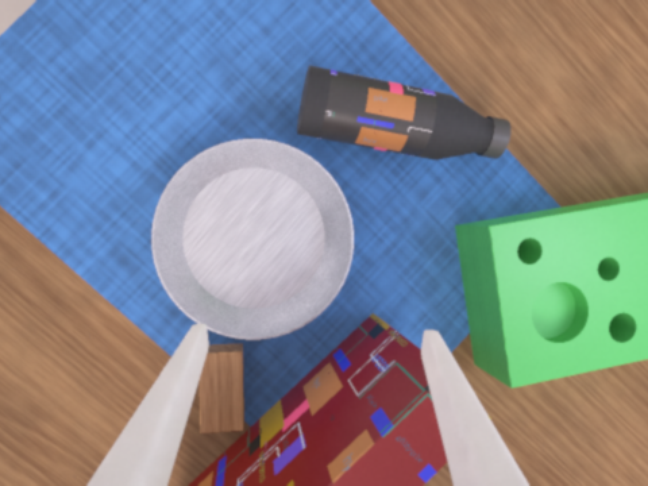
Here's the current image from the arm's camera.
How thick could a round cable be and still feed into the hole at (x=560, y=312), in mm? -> 44 millimeters.
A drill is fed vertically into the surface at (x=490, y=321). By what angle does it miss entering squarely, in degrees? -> 90 degrees.
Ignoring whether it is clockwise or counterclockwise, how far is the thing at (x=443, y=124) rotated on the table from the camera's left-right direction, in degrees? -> 9 degrees.
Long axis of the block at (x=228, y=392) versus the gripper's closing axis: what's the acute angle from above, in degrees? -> 88 degrees.
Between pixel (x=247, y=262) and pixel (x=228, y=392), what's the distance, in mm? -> 96 millimeters.
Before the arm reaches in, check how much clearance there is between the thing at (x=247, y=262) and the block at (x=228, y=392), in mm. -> 11 millimeters.
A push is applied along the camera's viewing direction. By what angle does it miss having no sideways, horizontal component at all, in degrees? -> 9 degrees.
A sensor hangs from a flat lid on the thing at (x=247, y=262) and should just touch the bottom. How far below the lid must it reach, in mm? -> 27 millimeters.
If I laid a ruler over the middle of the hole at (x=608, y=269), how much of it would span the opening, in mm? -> 17 millimeters.
